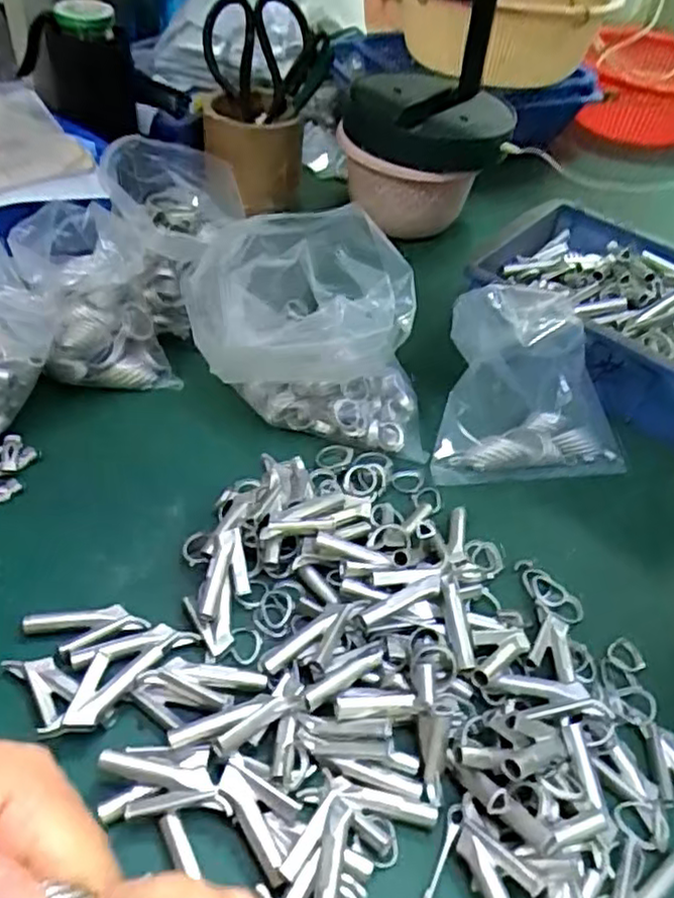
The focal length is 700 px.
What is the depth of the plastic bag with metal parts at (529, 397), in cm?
48.4
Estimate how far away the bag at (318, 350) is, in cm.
50.4
